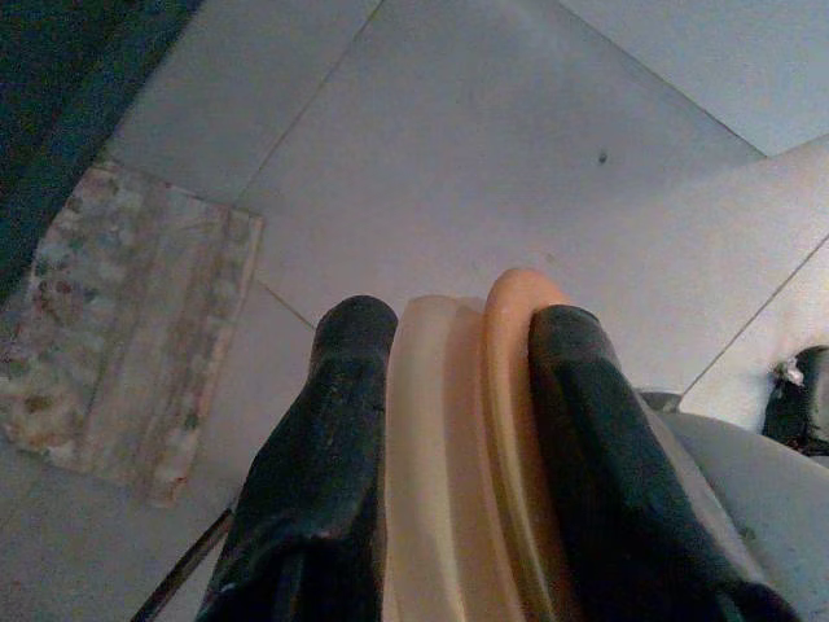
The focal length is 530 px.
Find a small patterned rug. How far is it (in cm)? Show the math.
Position in the image: (118, 312)
Endpoints: (66, 468), (170, 184)
Size in the image = √((170 - 66)² + (468 - 184)²) = 302 px
True size ≈ 42.4 cm
Distance from the camera = focal length · true size / size in the image = 530 · 42.4 / 302 = 74.4 cm
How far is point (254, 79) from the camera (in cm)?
67.8
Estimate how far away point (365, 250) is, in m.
0.674
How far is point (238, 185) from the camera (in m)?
0.688
